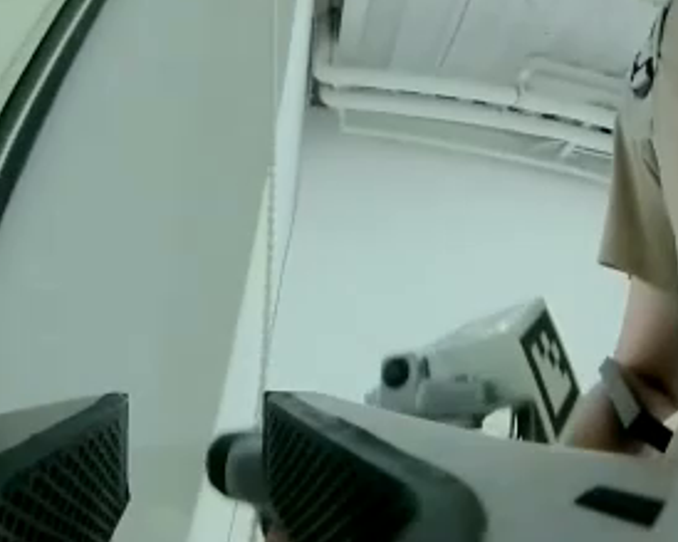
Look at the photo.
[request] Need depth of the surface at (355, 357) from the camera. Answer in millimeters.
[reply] 1748 mm
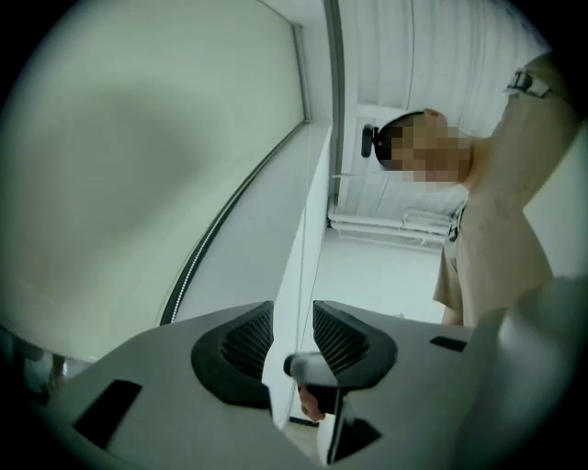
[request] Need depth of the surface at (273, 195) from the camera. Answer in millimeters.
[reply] 414 mm
